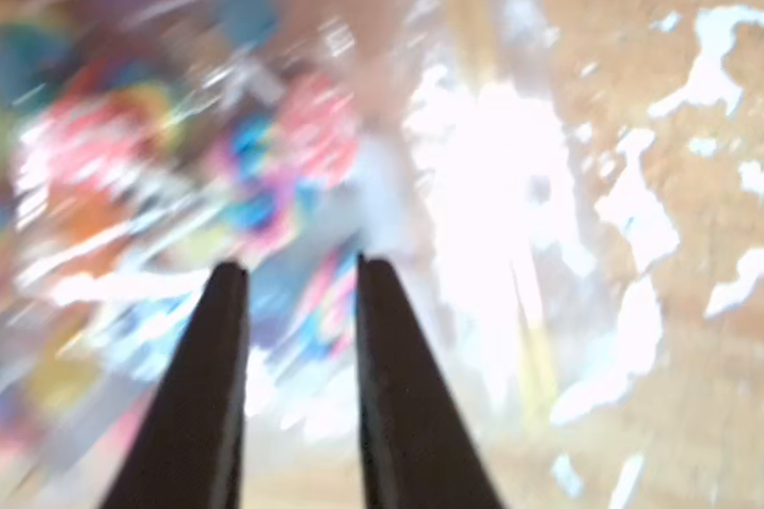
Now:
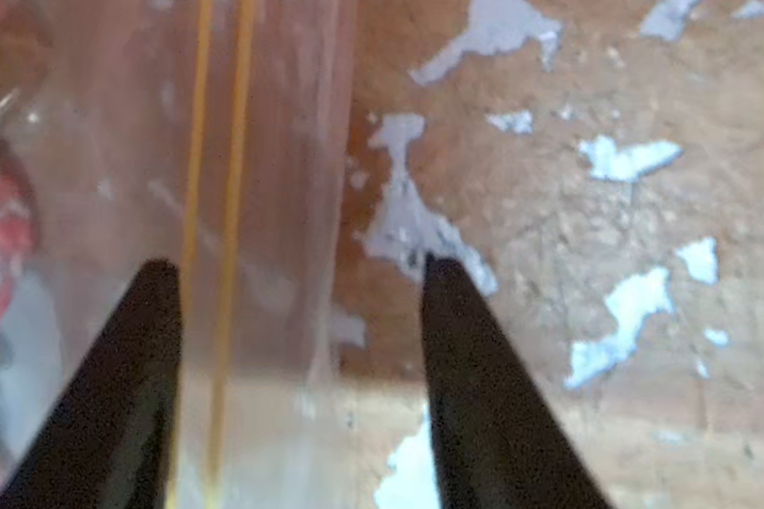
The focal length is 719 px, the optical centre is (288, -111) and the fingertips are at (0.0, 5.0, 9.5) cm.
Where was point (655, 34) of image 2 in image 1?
out of view
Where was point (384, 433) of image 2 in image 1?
[594, 330]
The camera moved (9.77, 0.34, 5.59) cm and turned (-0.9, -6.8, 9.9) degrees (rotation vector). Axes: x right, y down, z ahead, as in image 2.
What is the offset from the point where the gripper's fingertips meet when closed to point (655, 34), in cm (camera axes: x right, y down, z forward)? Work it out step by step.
In image 1: out of view, so can't triangulate
Depth ≈ 10.8 cm
Right of the camera ≈ 5.5 cm
Down from the camera ≈ 2.0 cm
Offset = (right, down, depth) - fingertips = (5.5, 2.0, 10.8) - (0.0, 5.0, 9.5) = (5.5, -3.0, 1.3) cm
Would closing now pinch that exact spot? no
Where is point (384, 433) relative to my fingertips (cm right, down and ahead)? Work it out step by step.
In image 1: (594, 330)
Lens distortion: small
With the camera's turn undone = (594, 330) rotated by (0.9, 6.8, -9.9) degrees = (774, 274)
Disparity in x = 774 - 384 = 390 px
Pixels from centre = 774 - 288 = 486 px
Depth = (focal length * move right - pixels from centre * move ahead) / disparity = (719 * 9.77 - 486 * 5.59) / 390 = (7024.63 - 2716.74) / 390 = 4307.89 / 390 = 11.0 cm
Right of the camera ≈ 1.5 cm
Down from the camera ≈ 7.8 cm
Offset = (right, down, depth) - fingertips = (1.5, 7.8, 11.0) - (0.0, 5.0, 9.5) = (1.5, 2.8, 1.5) cm
Would closing now pinch that exact spot? no
